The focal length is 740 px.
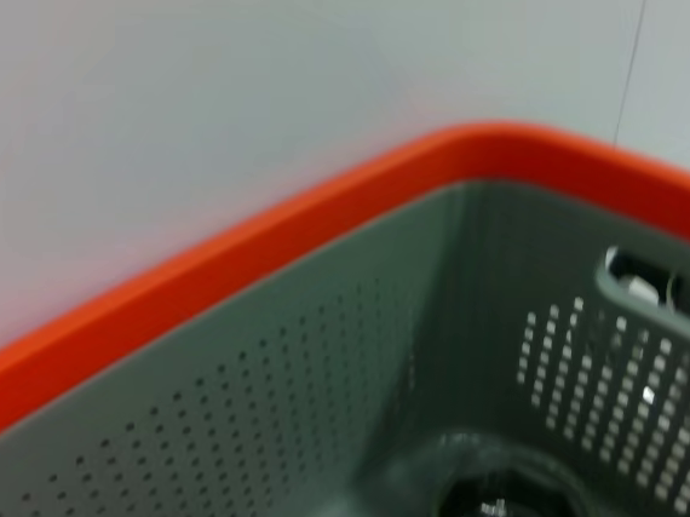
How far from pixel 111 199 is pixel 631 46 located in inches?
11.97

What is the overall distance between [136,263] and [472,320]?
0.184 meters

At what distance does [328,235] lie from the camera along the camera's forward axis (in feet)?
0.969

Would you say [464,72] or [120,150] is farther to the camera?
[464,72]

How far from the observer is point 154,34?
216mm

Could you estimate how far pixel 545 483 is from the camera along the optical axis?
1.169 ft

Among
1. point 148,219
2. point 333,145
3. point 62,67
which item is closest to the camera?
point 62,67

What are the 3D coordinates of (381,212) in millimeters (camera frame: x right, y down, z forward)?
(16, -19, 310)

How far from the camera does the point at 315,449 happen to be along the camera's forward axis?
362mm

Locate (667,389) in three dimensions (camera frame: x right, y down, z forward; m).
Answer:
(0.142, 0.058, 0.329)

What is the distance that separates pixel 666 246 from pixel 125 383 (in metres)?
0.213

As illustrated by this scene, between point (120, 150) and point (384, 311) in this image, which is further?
point (384, 311)

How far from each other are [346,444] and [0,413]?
0.616 feet

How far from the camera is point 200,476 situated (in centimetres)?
31.2

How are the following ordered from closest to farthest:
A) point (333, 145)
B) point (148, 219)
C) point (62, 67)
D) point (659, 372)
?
1. point (62, 67)
2. point (148, 219)
3. point (333, 145)
4. point (659, 372)

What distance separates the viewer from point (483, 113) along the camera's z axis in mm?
344

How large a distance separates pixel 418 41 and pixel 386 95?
24mm

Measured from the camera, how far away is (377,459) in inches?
15.91

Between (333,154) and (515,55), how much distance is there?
0.109 meters

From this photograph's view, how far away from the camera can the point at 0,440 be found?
23.6cm

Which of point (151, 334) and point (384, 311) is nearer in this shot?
point (151, 334)

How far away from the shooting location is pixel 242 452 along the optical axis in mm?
323

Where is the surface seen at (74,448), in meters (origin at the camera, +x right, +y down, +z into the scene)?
(-0.094, 0.066, 0.258)
